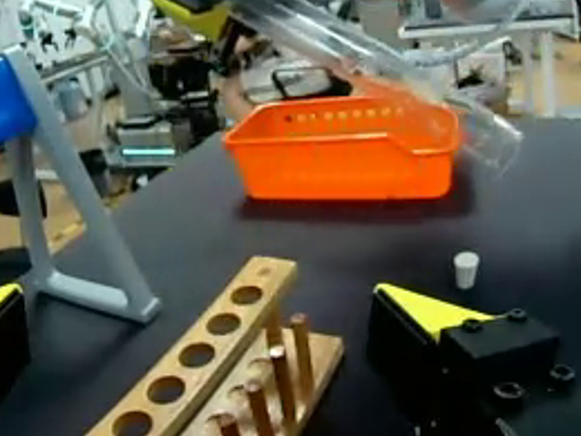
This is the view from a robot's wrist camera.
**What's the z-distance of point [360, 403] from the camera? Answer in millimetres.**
around 324 mm

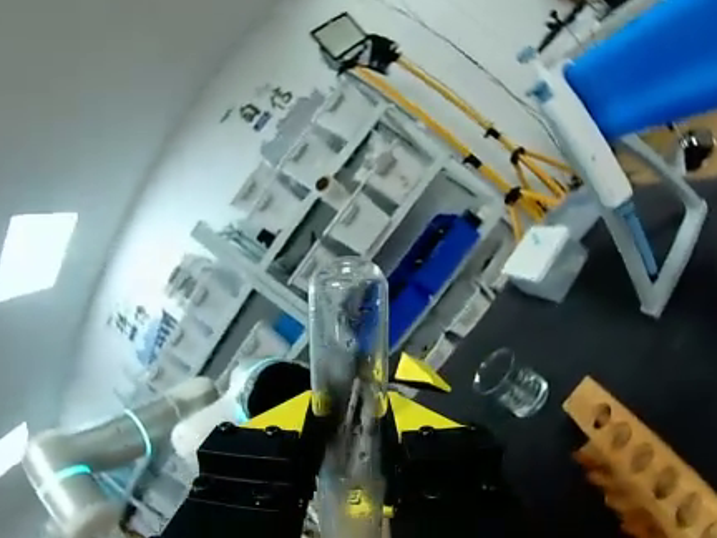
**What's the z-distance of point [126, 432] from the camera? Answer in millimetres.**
around 495 mm

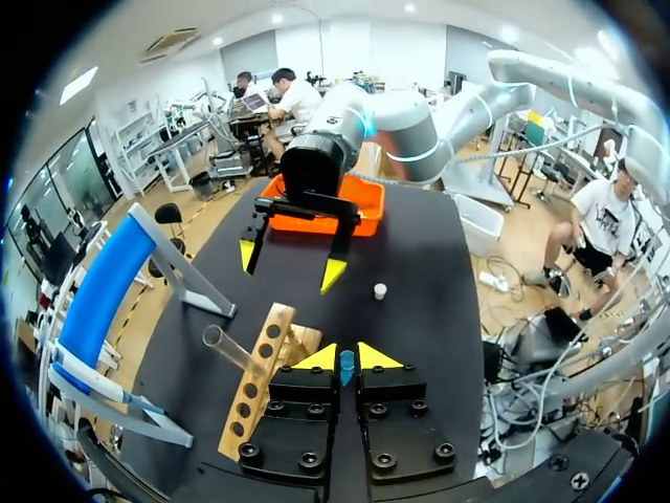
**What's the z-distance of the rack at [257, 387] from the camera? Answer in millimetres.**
around 238 mm

